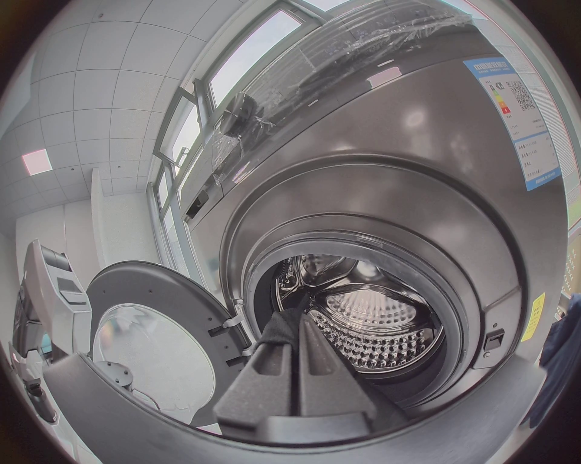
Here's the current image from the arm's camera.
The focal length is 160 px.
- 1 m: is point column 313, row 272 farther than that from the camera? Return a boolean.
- False
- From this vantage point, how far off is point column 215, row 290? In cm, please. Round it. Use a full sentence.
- From the viewpoint of this photo, point column 215, row 290 is 33 cm away.
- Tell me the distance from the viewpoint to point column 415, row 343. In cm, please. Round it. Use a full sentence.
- Measured from the camera, point column 415, row 343 is 30 cm away.
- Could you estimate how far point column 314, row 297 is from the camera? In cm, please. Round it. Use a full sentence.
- In this image, the depth of point column 314, row 297 is roughly 54 cm.
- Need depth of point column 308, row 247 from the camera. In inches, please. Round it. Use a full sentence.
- The depth of point column 308, row 247 is 6 in.
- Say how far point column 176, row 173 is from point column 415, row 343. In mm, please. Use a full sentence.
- The straight-line distance between point column 176, row 173 and point column 415, row 343 is 3104 mm.
